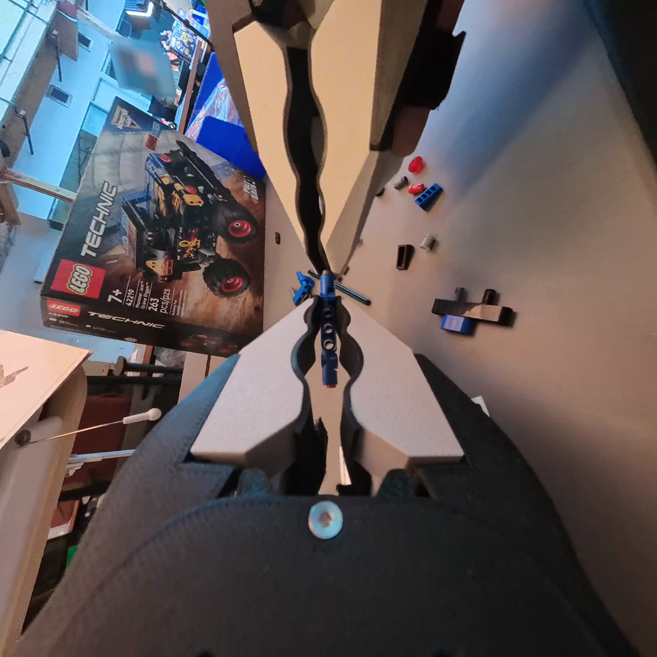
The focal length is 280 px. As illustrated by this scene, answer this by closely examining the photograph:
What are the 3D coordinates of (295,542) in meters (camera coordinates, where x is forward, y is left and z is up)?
(0.046, 0.005, -0.036)

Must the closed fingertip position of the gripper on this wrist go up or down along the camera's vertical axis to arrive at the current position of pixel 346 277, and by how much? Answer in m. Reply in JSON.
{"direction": "up", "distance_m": 0.027}

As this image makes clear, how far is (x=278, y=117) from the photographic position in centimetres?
11.2

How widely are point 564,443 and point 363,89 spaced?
14.8cm

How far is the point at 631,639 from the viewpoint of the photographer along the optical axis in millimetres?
86

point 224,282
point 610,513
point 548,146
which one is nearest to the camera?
point 610,513

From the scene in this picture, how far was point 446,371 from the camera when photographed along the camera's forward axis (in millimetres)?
149

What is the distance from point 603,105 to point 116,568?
0.216 m

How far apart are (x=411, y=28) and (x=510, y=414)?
14.2 cm

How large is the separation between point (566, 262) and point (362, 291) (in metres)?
0.121

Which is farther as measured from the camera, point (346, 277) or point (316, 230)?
point (346, 277)

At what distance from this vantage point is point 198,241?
316mm

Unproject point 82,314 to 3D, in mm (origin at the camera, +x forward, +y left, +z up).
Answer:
(242, 216, 12)

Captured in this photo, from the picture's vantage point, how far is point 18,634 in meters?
0.204

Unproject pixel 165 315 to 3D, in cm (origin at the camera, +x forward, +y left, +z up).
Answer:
(26.6, 15.8, 1.2)

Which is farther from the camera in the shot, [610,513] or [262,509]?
[610,513]

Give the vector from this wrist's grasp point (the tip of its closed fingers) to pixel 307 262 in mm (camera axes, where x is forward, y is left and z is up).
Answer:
(132, 21, 52)

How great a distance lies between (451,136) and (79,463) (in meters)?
0.399

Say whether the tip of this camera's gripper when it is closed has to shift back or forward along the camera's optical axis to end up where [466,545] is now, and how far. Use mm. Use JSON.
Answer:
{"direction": "back", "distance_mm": 106}

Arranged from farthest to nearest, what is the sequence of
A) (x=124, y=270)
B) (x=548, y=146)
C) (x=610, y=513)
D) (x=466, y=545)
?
(x=124, y=270) → (x=548, y=146) → (x=610, y=513) → (x=466, y=545)

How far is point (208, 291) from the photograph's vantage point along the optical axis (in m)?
0.303

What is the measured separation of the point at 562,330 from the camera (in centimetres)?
11.4

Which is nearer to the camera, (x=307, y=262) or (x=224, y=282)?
(x=307, y=262)

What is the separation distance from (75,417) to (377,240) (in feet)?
0.981

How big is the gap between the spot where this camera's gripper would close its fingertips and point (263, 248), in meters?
0.261

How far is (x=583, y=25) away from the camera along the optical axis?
0.430 ft

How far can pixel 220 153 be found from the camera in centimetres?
39.3
